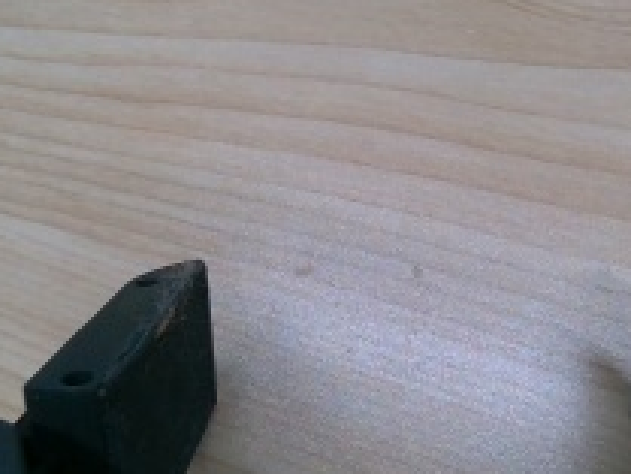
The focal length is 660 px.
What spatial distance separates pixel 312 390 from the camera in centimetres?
10.3

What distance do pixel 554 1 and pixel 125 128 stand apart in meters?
0.097

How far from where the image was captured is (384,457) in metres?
0.097

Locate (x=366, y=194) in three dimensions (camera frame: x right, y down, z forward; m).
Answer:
(0.010, -0.008, 0.123)

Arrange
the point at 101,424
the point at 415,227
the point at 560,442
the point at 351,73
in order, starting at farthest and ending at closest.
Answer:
1. the point at 351,73
2. the point at 415,227
3. the point at 560,442
4. the point at 101,424

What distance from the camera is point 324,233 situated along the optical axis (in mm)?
119

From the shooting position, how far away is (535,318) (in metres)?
0.107

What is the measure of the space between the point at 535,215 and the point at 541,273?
1.2 centimetres

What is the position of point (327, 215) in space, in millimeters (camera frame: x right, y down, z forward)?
(3, -4, 121)

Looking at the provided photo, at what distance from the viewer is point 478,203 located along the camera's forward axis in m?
0.120

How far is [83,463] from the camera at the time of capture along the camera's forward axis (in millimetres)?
63

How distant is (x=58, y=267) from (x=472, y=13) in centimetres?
10.1

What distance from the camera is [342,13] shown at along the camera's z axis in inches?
5.88

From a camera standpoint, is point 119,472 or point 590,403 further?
point 590,403

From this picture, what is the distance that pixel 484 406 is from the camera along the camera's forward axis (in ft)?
0.326

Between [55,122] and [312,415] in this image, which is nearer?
[312,415]

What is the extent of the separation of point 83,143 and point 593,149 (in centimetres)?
10.0

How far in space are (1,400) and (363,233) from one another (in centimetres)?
6.5

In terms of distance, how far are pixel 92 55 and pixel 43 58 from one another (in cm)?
1.0

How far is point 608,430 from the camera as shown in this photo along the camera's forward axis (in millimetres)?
96

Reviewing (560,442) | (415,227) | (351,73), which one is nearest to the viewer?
(560,442)

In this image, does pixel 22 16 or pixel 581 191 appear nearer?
pixel 581 191

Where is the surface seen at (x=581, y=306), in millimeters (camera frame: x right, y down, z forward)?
(45, 12, 107)
